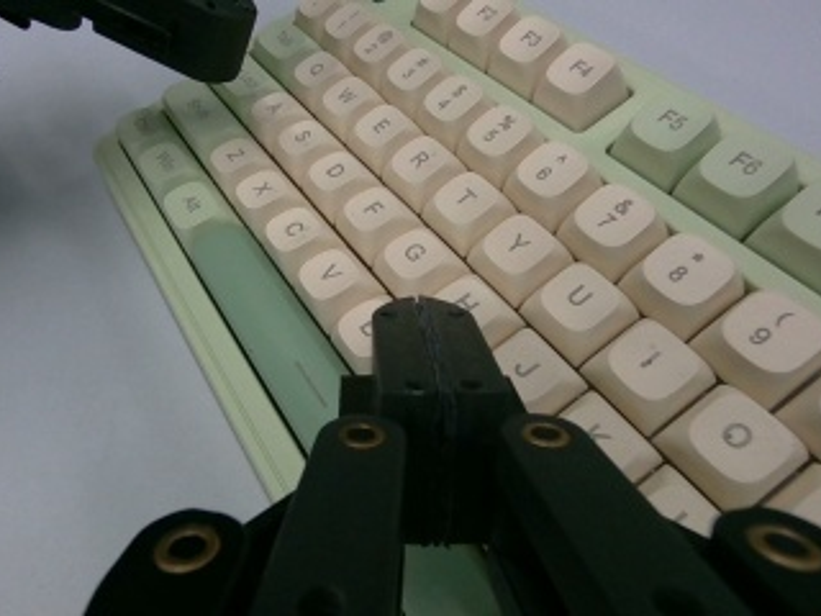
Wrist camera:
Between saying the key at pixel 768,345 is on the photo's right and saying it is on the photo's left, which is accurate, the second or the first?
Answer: the first
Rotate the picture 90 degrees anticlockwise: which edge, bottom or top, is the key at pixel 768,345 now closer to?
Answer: top
